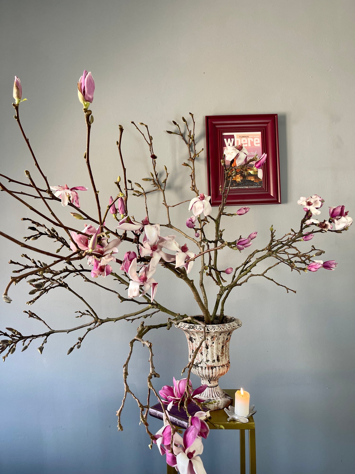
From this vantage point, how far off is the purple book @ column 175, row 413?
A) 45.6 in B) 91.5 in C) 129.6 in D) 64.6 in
D
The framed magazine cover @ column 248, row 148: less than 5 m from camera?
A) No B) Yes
B
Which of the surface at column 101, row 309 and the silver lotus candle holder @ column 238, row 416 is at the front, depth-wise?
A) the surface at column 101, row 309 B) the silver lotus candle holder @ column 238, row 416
B
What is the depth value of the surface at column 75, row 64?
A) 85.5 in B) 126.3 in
A
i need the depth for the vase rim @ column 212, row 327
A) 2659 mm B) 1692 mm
B
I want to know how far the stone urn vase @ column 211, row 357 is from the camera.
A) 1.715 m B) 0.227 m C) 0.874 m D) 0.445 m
A
